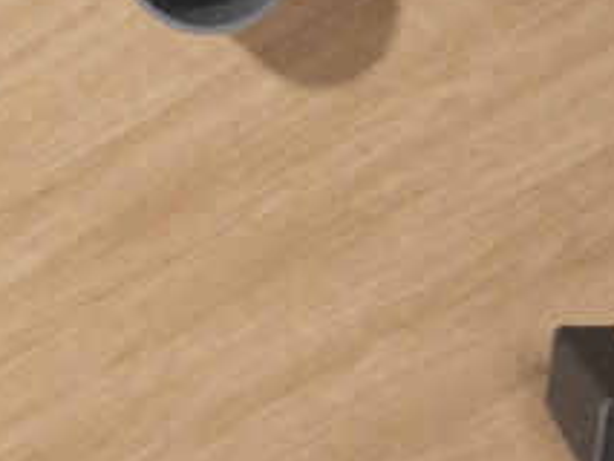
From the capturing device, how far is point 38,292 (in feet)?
1.591

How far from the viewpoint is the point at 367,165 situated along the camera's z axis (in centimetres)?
47.2

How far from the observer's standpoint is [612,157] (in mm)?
478

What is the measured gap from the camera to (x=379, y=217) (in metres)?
0.482

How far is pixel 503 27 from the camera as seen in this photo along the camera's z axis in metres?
0.453

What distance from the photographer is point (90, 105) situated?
0.454m

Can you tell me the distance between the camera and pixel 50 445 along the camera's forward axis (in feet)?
1.687
